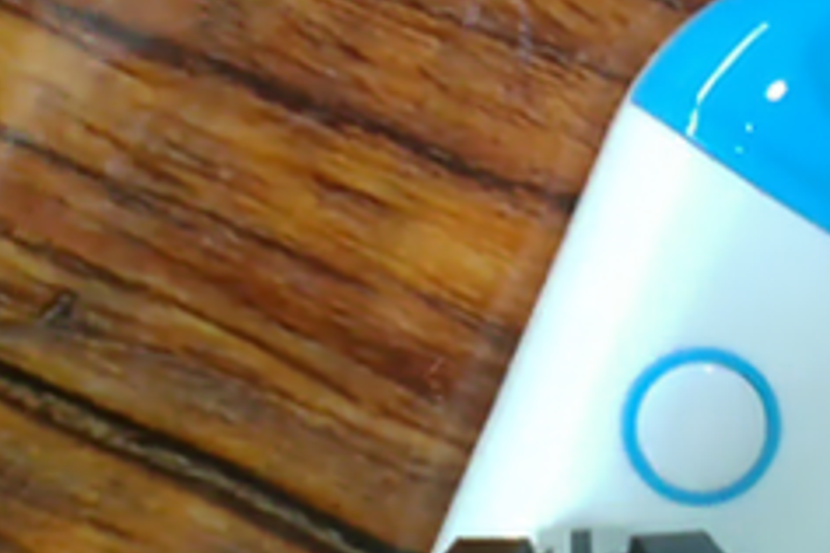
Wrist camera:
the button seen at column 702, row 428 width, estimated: 0.025 metres
